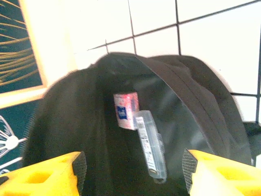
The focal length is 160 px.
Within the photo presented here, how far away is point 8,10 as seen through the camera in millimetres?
471

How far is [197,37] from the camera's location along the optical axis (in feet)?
0.719

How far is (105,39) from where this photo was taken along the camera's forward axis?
1.261 ft

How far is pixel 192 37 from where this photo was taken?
22.4 centimetres

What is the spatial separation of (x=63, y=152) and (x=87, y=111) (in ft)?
0.179

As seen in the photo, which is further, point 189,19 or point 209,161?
point 189,19

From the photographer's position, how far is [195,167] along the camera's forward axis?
7.5cm

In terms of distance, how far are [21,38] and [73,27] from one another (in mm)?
165

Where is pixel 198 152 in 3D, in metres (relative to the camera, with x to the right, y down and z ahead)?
(0.036, 0.028, 0.084)

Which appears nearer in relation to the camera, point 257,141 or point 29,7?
point 257,141

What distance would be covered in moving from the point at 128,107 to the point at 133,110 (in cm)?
1.1

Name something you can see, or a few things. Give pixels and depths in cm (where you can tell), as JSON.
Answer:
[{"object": "small pink-and-white packet", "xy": [125, 110], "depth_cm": 28.9}, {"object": "clear plastic case", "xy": [152, 145]}]

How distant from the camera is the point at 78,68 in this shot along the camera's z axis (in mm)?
553

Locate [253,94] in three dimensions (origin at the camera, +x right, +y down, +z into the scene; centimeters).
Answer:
(14.5, -0.6, 18.8)

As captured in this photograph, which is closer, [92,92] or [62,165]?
[62,165]

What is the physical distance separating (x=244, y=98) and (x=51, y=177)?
8.66 inches

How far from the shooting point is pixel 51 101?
0.537 ft

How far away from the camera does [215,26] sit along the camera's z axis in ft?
0.652
